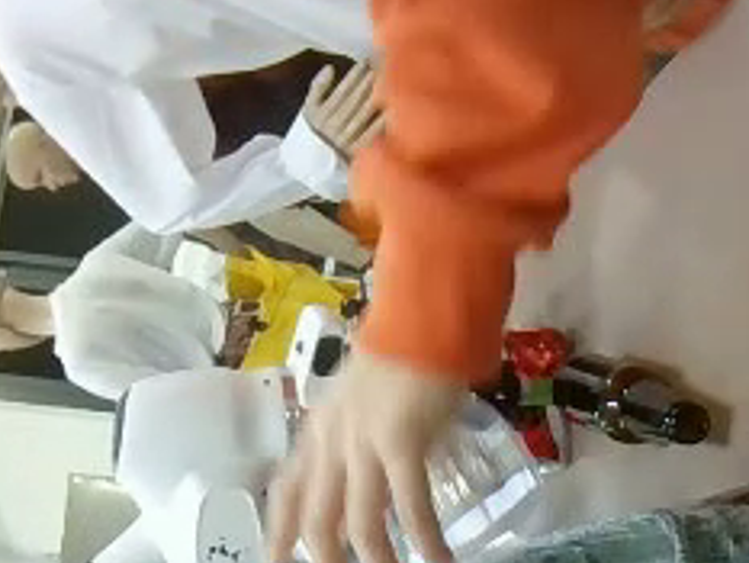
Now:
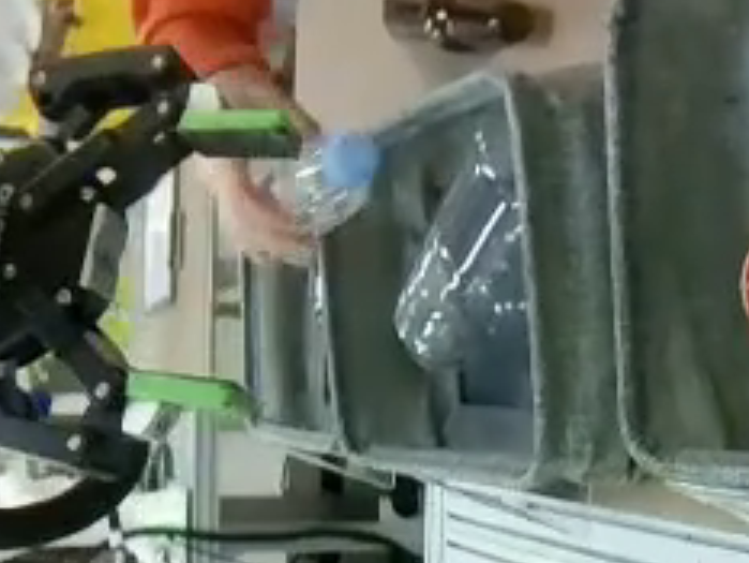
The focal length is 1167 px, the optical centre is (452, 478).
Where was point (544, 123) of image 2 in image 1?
out of view
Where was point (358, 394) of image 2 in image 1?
out of view
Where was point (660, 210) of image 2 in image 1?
out of view
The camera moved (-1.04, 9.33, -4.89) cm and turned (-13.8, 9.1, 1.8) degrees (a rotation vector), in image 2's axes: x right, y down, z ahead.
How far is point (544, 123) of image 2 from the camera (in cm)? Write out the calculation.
Same point in image 1: out of view, so can't triangulate
Depth by eye ≈ 57.0 cm
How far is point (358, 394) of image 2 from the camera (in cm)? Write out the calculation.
Same point in image 1: out of view, so can't triangulate
Depth by eye ≈ 83.3 cm
